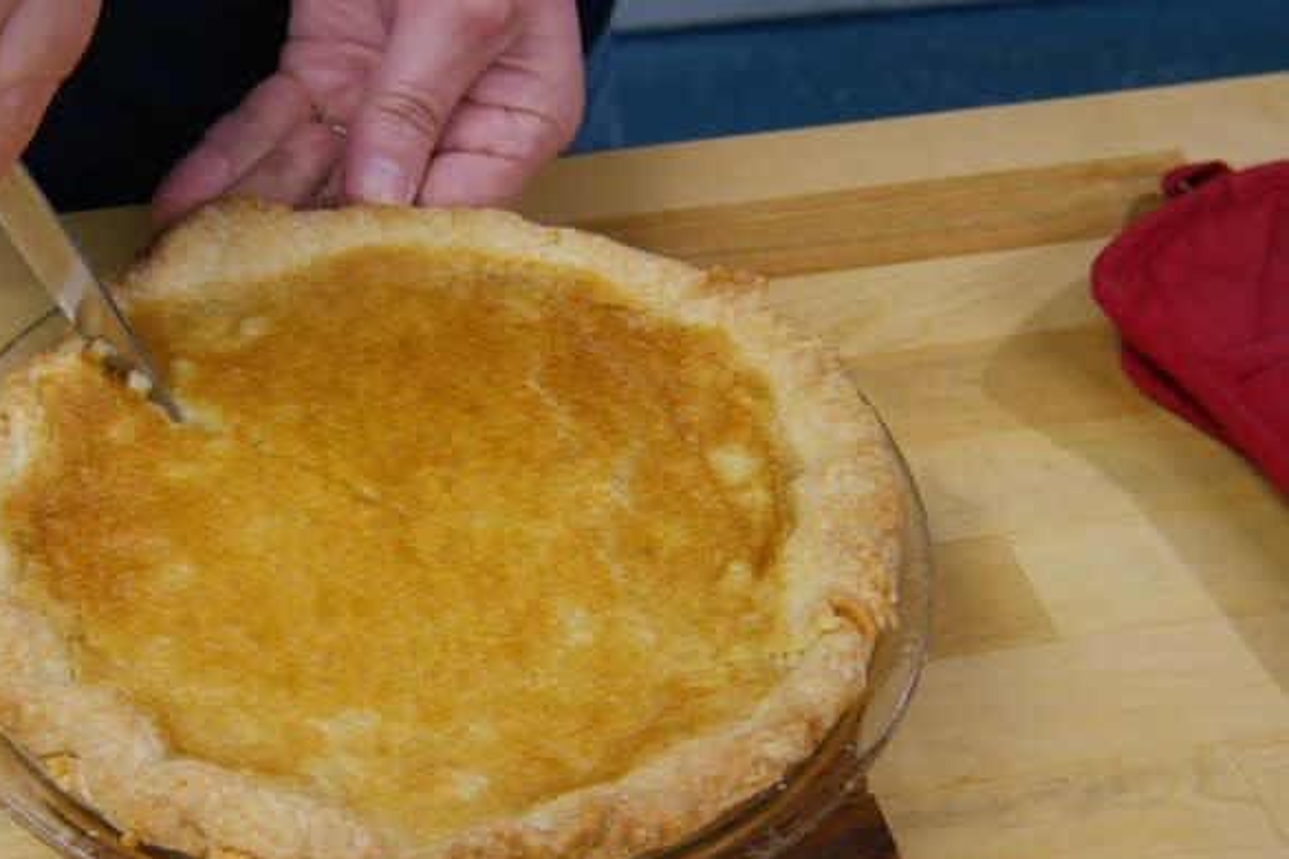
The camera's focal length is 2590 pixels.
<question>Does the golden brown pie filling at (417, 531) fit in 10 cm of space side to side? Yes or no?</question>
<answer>No</answer>
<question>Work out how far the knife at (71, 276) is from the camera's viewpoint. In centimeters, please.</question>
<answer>About 65.3 cm from the camera.</answer>
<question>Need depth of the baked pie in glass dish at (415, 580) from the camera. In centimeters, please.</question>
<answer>63.4 cm, roughly.</answer>
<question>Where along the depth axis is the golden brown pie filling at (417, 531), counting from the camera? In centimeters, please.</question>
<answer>About 64.7 cm.</answer>
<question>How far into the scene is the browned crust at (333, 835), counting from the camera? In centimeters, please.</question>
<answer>Maybe 56.5 cm.</answer>
